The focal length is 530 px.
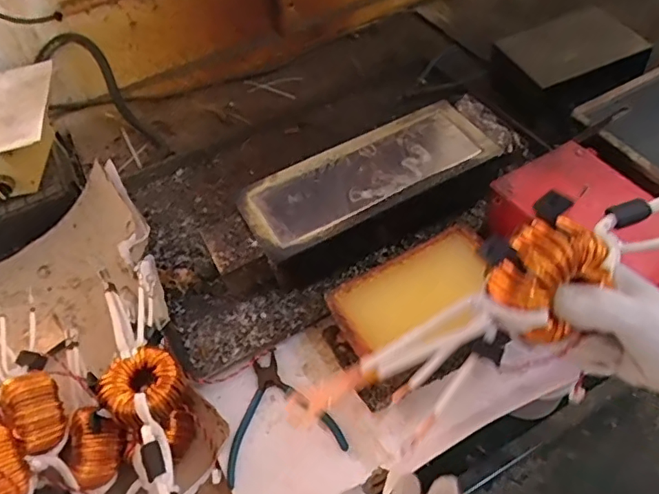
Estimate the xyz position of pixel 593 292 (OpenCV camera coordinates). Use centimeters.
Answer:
(16.7, 2.8, 32.8)

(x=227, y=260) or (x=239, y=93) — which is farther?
(x=239, y=93)

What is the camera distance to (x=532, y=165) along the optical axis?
2.036 ft

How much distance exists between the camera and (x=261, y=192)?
70.4 cm

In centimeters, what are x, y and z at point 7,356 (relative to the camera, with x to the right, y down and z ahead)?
(-35.8, 12.2, 60.8)

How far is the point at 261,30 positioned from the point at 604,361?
89.3 cm

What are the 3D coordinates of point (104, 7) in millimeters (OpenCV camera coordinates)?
(-375, -400, 906)

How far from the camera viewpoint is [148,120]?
0.99 m

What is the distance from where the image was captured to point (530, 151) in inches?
31.40

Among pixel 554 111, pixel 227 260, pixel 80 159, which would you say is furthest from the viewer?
pixel 80 159

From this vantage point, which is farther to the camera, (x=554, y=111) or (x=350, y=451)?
(x=554, y=111)

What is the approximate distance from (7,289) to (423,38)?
0.87 meters

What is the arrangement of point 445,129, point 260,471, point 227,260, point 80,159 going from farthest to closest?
point 80,159 → point 445,129 → point 227,260 → point 260,471

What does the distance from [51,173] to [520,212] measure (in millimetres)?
690

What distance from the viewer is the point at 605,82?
79.0 centimetres

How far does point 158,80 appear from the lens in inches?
40.37

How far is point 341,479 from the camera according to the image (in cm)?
54.0

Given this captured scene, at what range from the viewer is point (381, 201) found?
67.0 cm

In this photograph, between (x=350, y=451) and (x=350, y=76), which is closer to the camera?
(x=350, y=451)

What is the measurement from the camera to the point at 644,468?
1178 millimetres

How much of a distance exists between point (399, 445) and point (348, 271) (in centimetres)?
23.5

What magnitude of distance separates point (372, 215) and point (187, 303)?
26.8 centimetres

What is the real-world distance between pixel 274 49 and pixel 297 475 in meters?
0.80
